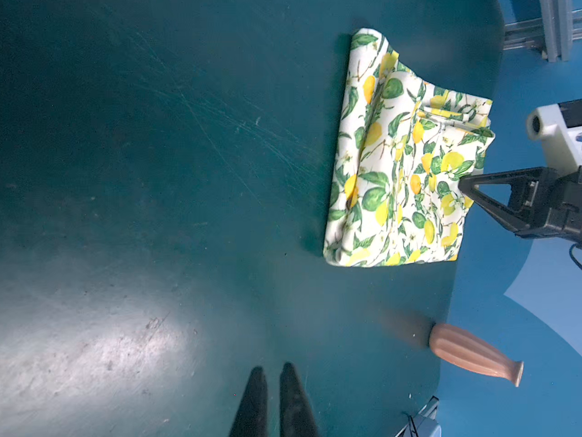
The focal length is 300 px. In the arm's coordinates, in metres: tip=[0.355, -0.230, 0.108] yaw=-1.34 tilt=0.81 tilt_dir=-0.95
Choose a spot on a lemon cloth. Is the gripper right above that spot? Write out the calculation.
Lemon cloth: at (393, 144)
Where the gripper would land: (144, 274)
Offset right in the picture ~ 0.199 m
Offset up in the picture ~ 0.061 m
Picture right, in the arm's axes = (cos(yaw), sin(yaw)) = (cos(-1.34), sin(-1.34)) = (0.229, -0.973)
Picture up, in the arm's axes = (-sin(yaw), cos(yaw)) = (0.973, 0.229)
Move = offset right * picture right + offset up * picture up = 0.199 * (0.229, -0.973) + 0.061 * (0.973, 0.229) = (0.105, -0.180) m
New position = tip + move = (0.355, -0.230) + (0.105, -0.180) = (0.460, -0.410) m
Length of the move = sqrt(0.105**2 + (-0.180)**2) = 0.208 m
Lined up (within 0.02 m)? 0.208 >= 0.02, so no
